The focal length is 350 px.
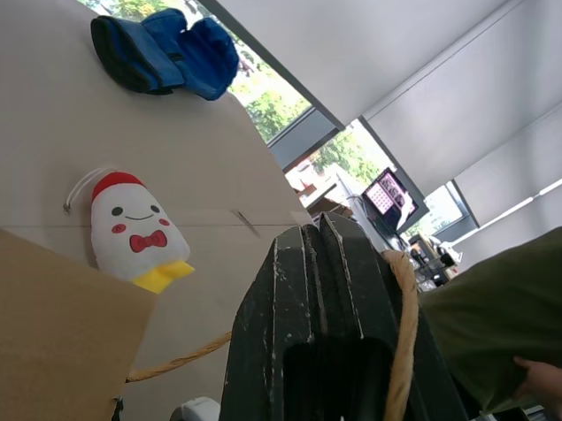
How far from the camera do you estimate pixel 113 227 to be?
0.278m

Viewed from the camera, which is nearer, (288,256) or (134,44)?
(288,256)

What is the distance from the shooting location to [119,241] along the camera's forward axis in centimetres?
27.2

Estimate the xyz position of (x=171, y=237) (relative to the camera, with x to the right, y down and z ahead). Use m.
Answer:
(-0.091, 0.022, 0.292)

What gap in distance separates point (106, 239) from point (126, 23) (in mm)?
376

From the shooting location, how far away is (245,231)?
1.670 ft

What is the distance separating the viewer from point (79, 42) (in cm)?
46.1

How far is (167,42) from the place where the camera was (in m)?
0.571

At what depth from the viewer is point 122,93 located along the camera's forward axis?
1.542ft

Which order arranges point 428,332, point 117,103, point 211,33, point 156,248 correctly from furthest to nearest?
point 211,33, point 117,103, point 156,248, point 428,332

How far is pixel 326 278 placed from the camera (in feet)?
0.225

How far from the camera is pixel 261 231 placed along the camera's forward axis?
551 mm

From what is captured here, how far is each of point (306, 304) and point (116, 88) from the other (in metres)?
0.497

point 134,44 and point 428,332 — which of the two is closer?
point 428,332

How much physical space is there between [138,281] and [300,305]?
0.235 metres

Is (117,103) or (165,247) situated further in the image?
(117,103)

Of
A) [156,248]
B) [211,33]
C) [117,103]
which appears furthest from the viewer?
[211,33]

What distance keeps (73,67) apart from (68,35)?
69mm

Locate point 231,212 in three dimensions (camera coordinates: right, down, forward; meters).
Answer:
(-0.072, 0.003, 0.512)

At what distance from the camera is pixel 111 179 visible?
1.007 ft

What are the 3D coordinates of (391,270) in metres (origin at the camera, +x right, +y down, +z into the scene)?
(0.021, 0.011, 0.067)
